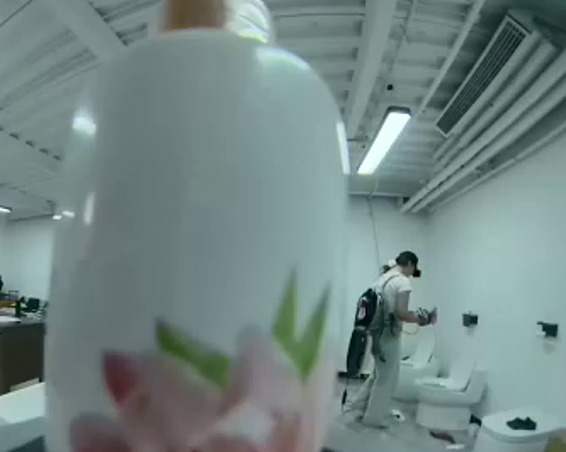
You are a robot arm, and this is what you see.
[request] Measure the surface at 405,371 to the surface at 339,384, straight line. Reply in plain English.
[reply] Measured in 3D, the distance from the surface at 405,371 to the surface at 339,384 is 3.0 feet.
[request] I'd like to know which is nearer the camera: the surface at 60,99 or the surface at 48,167. Reply in plain English.
[reply] Weighing the surface at 60,99 against the surface at 48,167 for camera distance, the nearer is the surface at 60,99.
[request] distance camera the surface at 339,384
Reply in plain English.
[reply] Along the camera's viewing axis, the surface at 339,384 is 10.4 feet out.
